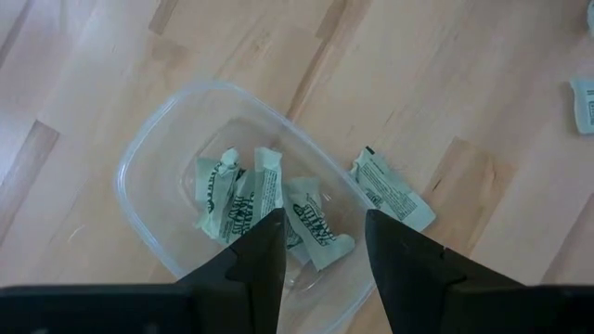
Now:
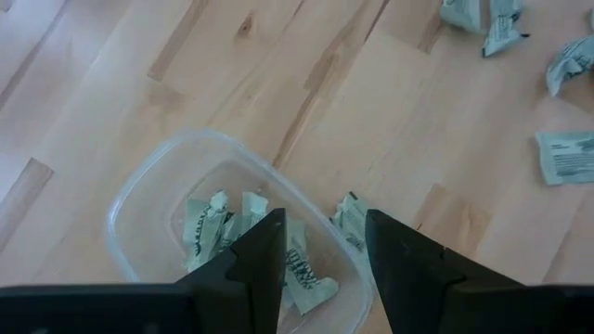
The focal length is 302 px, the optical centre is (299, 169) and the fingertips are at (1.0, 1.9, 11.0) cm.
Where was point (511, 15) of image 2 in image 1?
out of view
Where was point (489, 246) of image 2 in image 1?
[513, 200]
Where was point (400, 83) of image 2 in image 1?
[420, 29]
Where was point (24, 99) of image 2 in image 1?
[21, 60]
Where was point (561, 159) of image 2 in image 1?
out of view
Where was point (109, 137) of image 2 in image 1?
[113, 96]
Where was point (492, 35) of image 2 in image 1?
out of view
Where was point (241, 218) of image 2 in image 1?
[254, 174]
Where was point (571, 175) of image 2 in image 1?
out of view
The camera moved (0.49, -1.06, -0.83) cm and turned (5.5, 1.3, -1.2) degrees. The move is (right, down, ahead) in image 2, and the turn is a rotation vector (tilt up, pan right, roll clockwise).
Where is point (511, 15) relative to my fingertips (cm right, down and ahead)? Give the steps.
In image 1: out of view, so can't triangulate
Depth ~ 20.1 cm
Right of the camera ~ 14.4 cm
Down from the camera ~ -10.5 cm
From the fingertips = (right, down, depth) - fingertips = (14.4, -10.5, 20.1) - (1.0, 1.9, 11.0) = (13.4, -12.4, 9.1) cm
Between the fingers? no
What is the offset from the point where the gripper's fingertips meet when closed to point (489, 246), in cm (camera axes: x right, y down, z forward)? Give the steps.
In image 1: (513, 200)
Lens distortion: small
With the camera's turn undone = (513, 200) rotated by (-5.5, -1.3, 1.2) degrees = (505, 233)
Disparity in x = 505 - 489 = 16 px
Pixels from centre = 505 - 299 = 206 px
Depth = (focal length * move right - pixels from centre * move ahead) / disparity = (302 * 0.49 - 206 * (-0.83)) / 16 = (147.98 - (-170.98)) / 16 = 318.96 / 16 = 19.9 cm
Right of the camera ~ 12.7 cm
Down from the camera ~ 5.1 cm
From the fingertips = (right, down, depth) - fingertips = (12.7, 5.1, 19.9) - (1.0, 1.9, 11.0) = (11.7, 3.2, 8.9) cm
Between the fingers? no
